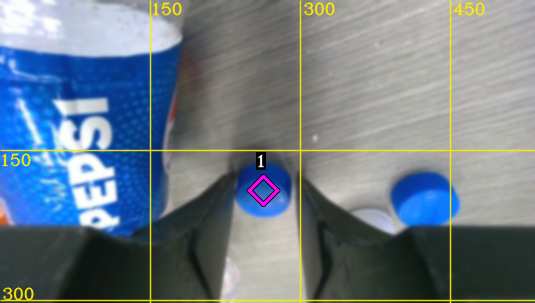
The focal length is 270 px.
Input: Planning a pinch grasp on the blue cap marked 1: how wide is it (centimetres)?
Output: Approximately 2.8 centimetres.
